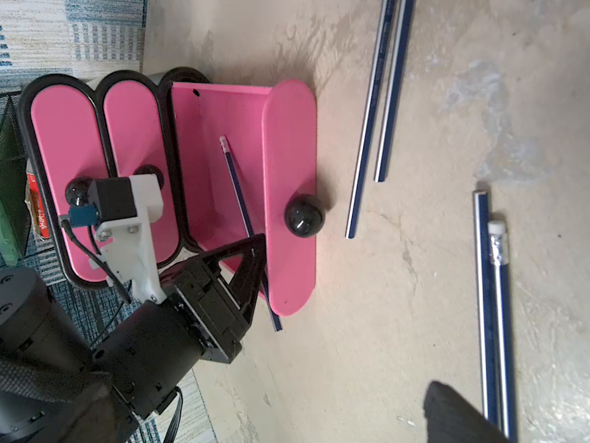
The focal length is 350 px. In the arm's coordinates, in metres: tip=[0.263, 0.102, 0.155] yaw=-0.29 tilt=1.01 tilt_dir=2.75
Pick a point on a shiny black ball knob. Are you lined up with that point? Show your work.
Shiny black ball knob: at (306, 210)
Spot straight below the gripper: (523, 261)
Offset right in the image ≈ -0.126 m
Offset up in the image ≈ -0.012 m, after correcting for the viewing angle (in raw pixels, the point is above the landing spot)
Image right, in the arm's axes = (cos(yaw), sin(yaw)) = (cos(-0.29), sin(-0.29)) = (0.958, -0.286)
Image up, in the arm's axes = (-sin(yaw), cos(yaw)) = (0.286, 0.958)
Move = offset right * image right + offset up * image up = -0.126 * (0.958, -0.286) + (-0.012) * (0.286, 0.958) = (-0.124, 0.025) m
Target = tip + move = (0.263, 0.102) + (-0.124, 0.025) = (0.139, 0.127) m
Distance to move = sqrt((-0.124)^2 + 0.025^2) = 0.126 m
Lined up (within 0.02 m)? 0.126 >= 0.02, so no
